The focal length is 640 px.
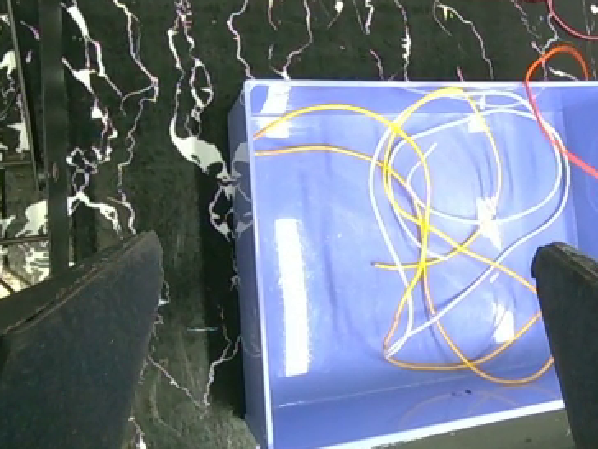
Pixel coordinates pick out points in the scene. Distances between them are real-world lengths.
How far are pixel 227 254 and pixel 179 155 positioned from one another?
0.059 m

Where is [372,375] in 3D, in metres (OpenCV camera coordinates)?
(0.042, 0.084, 0.365)

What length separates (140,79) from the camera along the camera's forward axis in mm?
347

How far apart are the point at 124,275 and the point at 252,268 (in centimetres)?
16.9

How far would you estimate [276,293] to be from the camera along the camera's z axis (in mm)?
354

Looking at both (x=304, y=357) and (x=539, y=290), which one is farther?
(x=304, y=357)

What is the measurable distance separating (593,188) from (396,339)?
0.154 meters

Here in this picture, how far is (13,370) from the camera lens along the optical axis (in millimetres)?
88

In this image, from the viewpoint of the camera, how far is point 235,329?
0.353 m

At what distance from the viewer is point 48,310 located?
99 mm

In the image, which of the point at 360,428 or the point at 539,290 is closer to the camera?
the point at 539,290

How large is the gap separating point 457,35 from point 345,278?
0.558ft

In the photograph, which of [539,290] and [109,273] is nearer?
[109,273]

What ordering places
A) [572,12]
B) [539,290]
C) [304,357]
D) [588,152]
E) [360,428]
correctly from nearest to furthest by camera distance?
[539,290]
[360,428]
[304,357]
[588,152]
[572,12]

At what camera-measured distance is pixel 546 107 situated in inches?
14.95

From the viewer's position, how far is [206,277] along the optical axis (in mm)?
350

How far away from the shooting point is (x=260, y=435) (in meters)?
0.300

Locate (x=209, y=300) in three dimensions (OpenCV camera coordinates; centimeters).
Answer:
(-4.7, 4.0, 35.0)

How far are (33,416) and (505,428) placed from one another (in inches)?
14.12

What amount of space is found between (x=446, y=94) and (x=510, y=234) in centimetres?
11.6

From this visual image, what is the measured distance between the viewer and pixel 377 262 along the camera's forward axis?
1.207 feet

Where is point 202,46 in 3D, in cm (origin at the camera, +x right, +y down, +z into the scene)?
(-5.3, -9.9, 35.6)

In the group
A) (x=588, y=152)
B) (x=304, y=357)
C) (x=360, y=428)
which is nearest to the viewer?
(x=360, y=428)
